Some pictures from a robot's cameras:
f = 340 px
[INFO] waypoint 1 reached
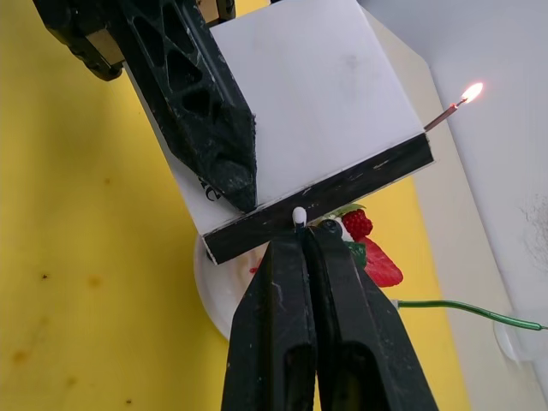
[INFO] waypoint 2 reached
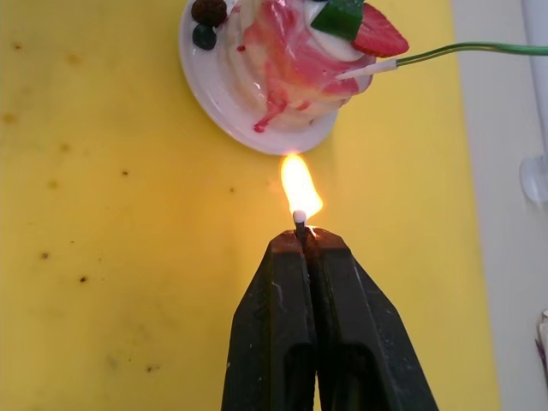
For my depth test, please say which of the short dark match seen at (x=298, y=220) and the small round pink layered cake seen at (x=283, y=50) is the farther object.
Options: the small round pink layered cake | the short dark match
the small round pink layered cake
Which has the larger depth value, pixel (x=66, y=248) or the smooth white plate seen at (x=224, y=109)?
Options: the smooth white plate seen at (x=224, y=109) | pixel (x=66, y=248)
the smooth white plate seen at (x=224, y=109)
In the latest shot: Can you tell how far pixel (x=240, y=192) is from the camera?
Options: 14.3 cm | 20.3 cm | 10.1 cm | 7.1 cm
20.3 cm
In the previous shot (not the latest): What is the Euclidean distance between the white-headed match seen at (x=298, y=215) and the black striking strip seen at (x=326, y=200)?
1.2 cm
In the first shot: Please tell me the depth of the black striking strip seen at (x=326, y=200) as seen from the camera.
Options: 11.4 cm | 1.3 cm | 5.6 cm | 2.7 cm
11.4 cm
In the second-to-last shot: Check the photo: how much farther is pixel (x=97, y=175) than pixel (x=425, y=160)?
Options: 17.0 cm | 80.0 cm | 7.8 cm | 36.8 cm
7.8 cm
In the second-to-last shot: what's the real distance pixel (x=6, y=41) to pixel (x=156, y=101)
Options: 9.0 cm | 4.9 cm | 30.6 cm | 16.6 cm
16.6 cm
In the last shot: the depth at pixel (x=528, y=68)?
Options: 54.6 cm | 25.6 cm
54.6 cm
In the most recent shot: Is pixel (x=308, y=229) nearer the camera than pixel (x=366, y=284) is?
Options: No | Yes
No
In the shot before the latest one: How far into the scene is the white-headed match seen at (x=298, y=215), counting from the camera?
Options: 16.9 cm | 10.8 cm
10.8 cm
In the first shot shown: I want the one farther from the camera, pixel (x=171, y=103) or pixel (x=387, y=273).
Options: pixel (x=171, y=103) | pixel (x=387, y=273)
pixel (x=387, y=273)
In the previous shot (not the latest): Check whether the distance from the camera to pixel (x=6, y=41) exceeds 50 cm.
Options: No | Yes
No
